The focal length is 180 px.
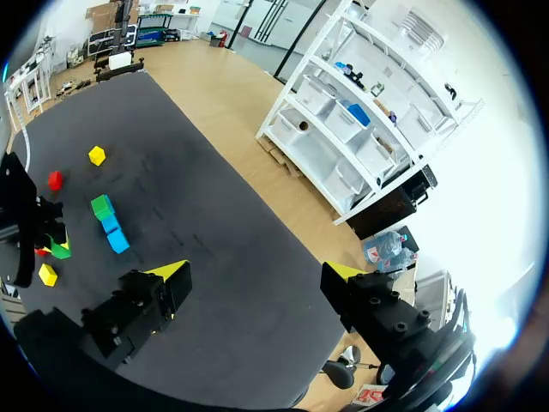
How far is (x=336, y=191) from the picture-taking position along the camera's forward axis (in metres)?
1.461

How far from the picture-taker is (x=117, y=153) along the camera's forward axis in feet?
1.067

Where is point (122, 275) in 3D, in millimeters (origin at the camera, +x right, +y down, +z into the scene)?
(-252, 134, 230)

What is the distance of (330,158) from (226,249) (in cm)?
168.3

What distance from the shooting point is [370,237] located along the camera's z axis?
5.156 ft

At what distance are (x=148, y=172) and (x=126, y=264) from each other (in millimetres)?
208

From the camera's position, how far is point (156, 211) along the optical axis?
0.318m

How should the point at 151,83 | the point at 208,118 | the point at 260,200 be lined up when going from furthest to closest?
the point at 208,118
the point at 151,83
the point at 260,200

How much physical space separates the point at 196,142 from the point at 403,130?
47.01 inches

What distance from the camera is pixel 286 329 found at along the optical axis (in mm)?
308

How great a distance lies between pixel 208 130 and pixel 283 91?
733 mm

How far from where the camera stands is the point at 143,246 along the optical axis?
275 mm

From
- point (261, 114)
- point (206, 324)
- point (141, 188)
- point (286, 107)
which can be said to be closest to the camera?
point (206, 324)

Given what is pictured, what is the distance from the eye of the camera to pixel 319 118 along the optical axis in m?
1.244

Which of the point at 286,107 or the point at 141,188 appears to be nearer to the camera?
the point at 141,188

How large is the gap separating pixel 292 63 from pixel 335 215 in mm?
2642

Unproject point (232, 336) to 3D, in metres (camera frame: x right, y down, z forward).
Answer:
(-0.056, 0.253, 0.263)

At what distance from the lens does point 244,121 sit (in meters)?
1.753

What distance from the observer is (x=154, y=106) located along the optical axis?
44.2 centimetres

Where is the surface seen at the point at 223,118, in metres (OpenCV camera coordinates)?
(-0.395, -0.808, 1.649)

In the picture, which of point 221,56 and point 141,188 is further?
point 221,56

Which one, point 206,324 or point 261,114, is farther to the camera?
point 261,114

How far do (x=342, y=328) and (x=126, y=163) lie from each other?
675 millimetres
